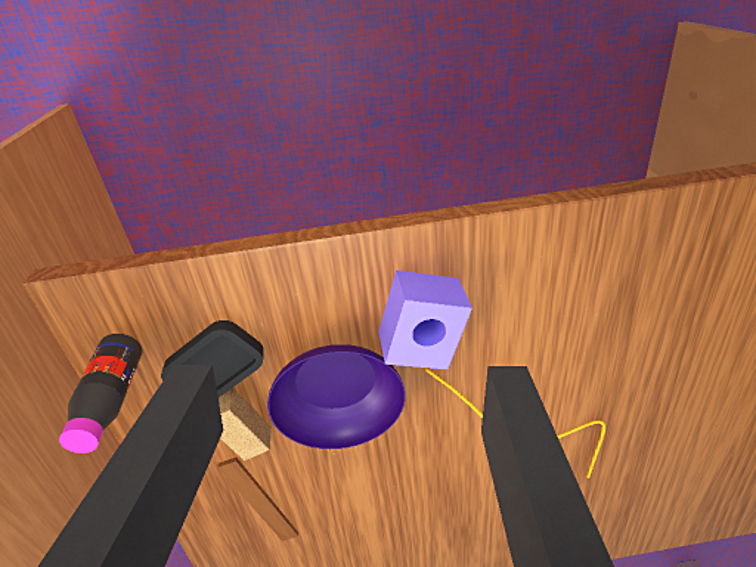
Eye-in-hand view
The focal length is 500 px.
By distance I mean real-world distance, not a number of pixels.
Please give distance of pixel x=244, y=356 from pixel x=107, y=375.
132mm.
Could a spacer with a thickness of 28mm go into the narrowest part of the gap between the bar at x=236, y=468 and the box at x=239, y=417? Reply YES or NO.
YES.
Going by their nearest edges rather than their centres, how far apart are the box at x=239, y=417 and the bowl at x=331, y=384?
32mm.
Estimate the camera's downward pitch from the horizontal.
56°.
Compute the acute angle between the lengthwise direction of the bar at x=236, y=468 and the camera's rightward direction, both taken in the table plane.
71°.
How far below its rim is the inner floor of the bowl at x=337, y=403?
36mm.
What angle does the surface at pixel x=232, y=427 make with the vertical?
89°.
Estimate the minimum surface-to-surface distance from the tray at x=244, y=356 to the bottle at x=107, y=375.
24mm.
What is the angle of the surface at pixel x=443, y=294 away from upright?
0°.
